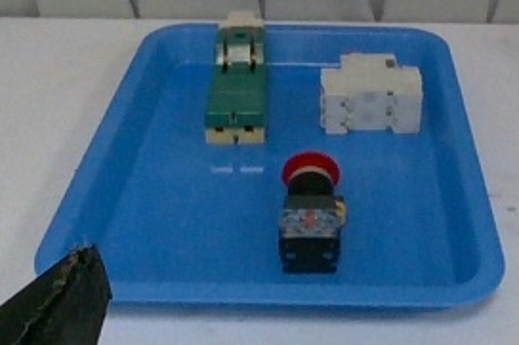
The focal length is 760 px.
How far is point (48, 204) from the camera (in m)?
0.519
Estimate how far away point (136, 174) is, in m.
0.554
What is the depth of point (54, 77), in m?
0.670
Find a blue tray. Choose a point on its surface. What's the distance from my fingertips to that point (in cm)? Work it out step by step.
Where the fingertips would meet: at (400, 257), depth: about 10.2 cm
Blue tray: at (178, 210), depth: about 52.1 cm
Ahead = object depth - fingertip depth = 52.1 - 10.2 = 41.9 cm
Right of the fingertips: about -11.5 cm
Down from the fingertips: about 5.6 cm
Straight-line distance = sqrt(ahead^2 + right^2 + down^2) = sqrt(41.9^2 + (-11.5)^2 + 5.6^2) = 43.8 cm
